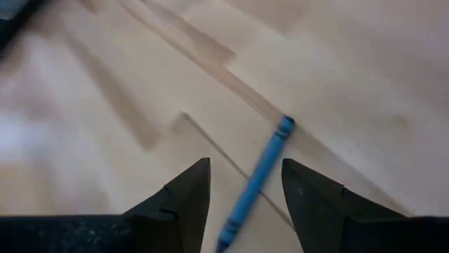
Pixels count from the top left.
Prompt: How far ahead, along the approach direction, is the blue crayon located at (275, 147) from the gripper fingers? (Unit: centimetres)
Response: 2.9

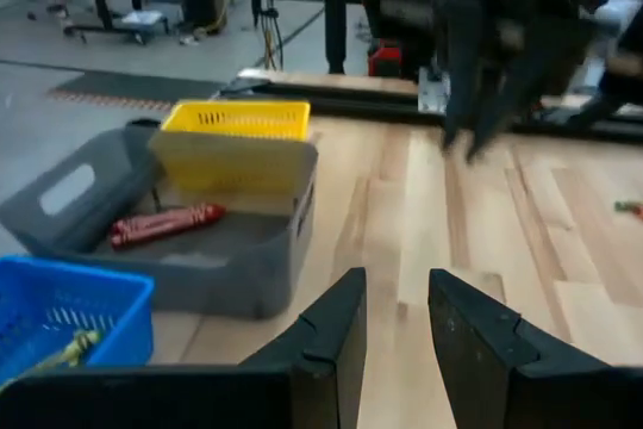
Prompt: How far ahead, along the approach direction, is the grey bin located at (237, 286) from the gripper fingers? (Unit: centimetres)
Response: 13.2

